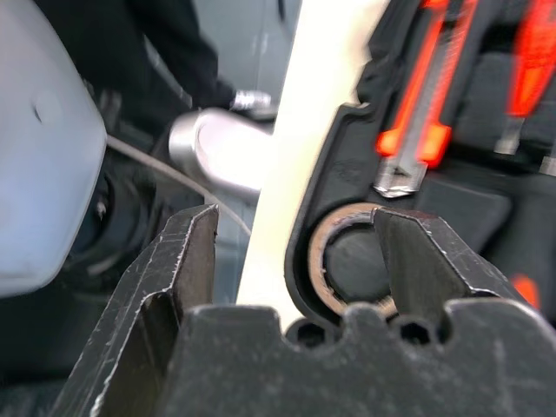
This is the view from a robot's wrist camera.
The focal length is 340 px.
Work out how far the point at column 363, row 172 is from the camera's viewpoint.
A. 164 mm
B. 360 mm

A. 164 mm

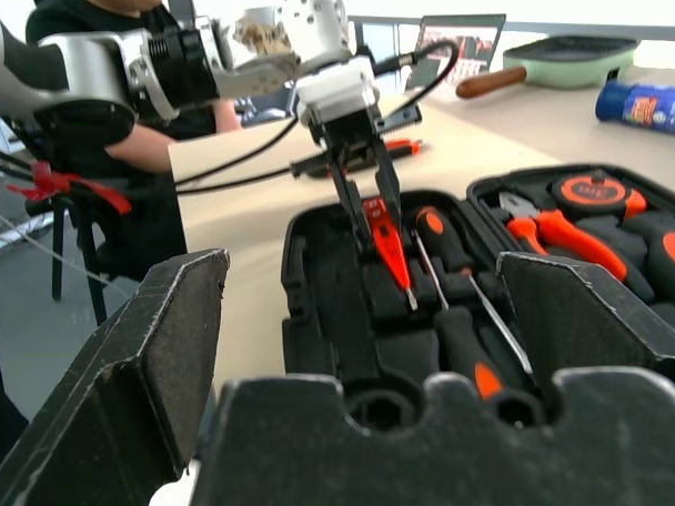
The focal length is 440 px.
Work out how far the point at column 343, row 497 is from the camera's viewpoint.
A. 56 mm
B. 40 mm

B. 40 mm

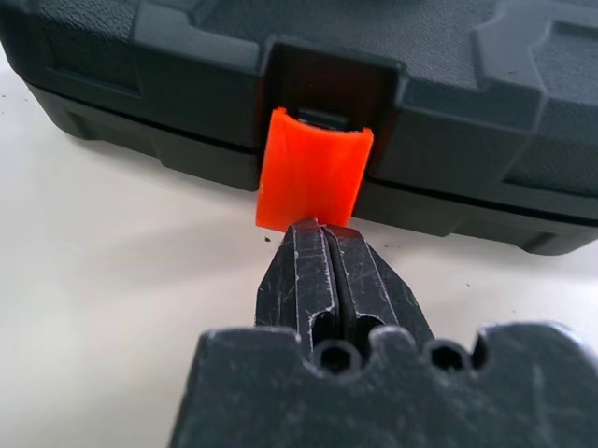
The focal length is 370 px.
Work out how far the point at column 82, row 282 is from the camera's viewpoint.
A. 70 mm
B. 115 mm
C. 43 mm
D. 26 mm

B. 115 mm

